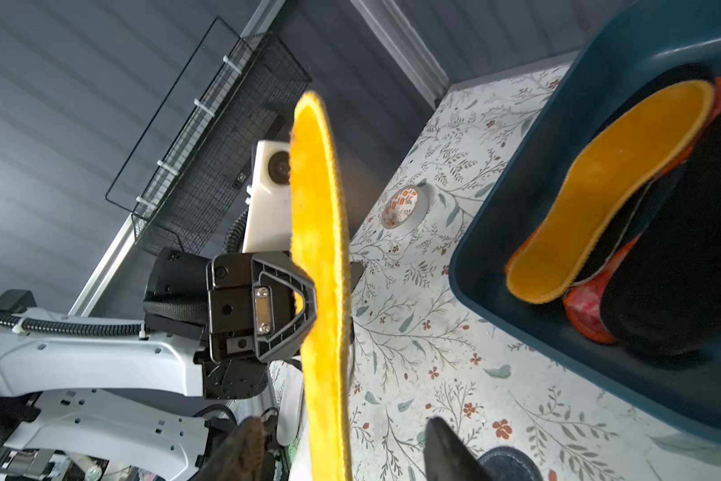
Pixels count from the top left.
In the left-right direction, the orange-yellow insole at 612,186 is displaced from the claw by 235 millimeters to the right.
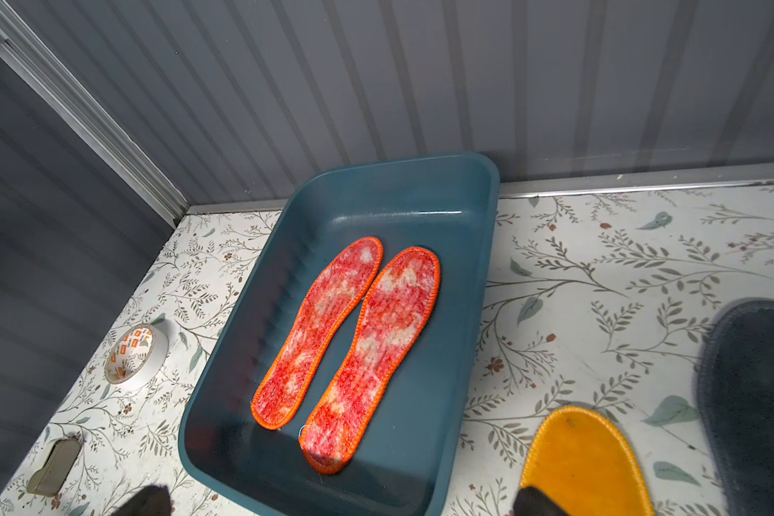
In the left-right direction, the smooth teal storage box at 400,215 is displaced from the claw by 67 millimeters to the right.
